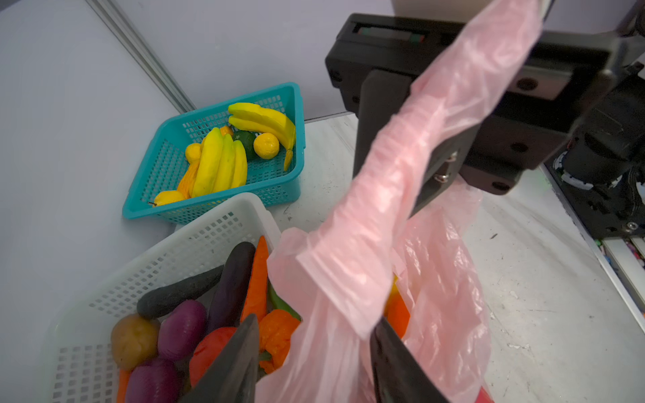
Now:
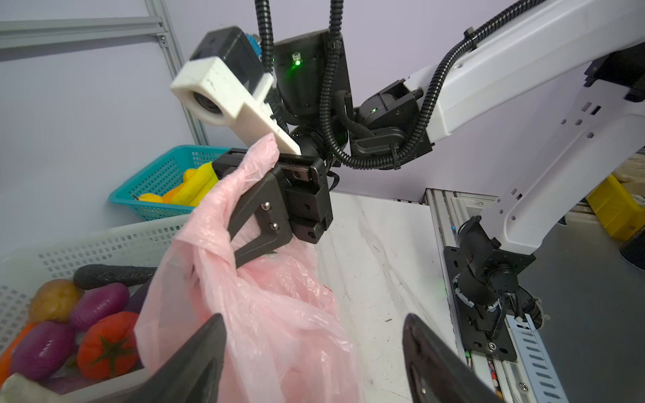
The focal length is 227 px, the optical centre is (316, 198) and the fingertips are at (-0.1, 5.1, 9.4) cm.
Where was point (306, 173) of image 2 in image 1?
[562, 83]
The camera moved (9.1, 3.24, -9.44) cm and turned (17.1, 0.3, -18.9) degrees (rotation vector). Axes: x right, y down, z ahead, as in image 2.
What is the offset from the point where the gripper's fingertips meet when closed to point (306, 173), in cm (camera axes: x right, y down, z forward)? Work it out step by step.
Same point in image 1: (562, 83)
Lens distortion: small
With the camera's turn undone = (562, 83) rotated by (-17.1, -0.3, 18.9) degrees = (560, 236)
Parallax in x = 560 - 306 = 254 px
Pixels from centre = 560 - 316 = 244 px
Depth = (focal length * move right - pixels from centre * move ahead) / parallax = (227 * 9.1 - 244 * (-9.44)) / 254 = (2065.7 - (-2303.36)) / 254 = 4369.06 / 254 = 17.2 cm
Right of the camera ~ -0.8 cm
Down from the camera ~ -1.7 cm
Offset = (right, down, depth) - fingertips = (-0.8, -1.7, 17.2) - (-0.1, 5.1, 9.4) = (-0.7, -6.8, 7.8) cm
Between the fingers? no
